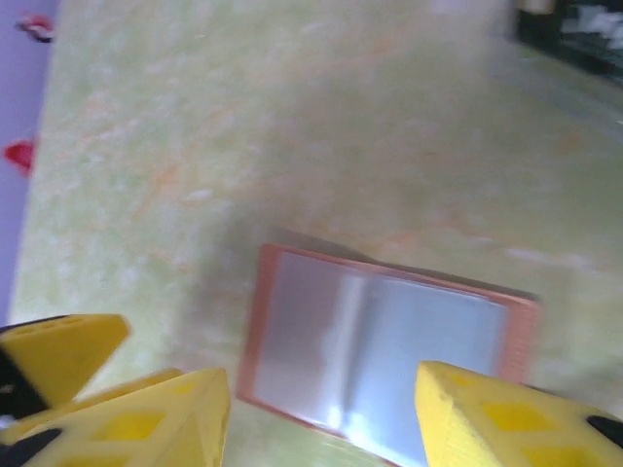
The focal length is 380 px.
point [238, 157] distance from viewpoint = 28.9 cm.
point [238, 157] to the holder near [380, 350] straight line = 17.5 cm.
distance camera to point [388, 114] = 22.9 cm.
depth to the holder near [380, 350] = 20.9 cm.
